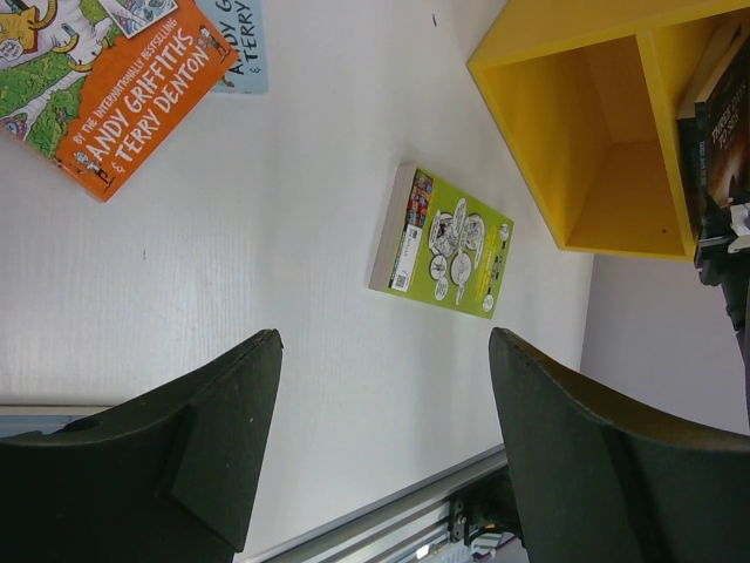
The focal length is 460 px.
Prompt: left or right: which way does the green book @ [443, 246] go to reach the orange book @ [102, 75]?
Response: Left

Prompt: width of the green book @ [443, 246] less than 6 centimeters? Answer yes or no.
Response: No

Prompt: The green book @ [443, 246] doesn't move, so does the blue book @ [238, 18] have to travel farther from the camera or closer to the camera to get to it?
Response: Farther

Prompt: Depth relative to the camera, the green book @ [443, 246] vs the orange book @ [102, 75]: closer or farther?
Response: Farther

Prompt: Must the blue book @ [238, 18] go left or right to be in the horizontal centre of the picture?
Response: Right

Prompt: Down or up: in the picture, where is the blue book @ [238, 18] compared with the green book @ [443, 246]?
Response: Up

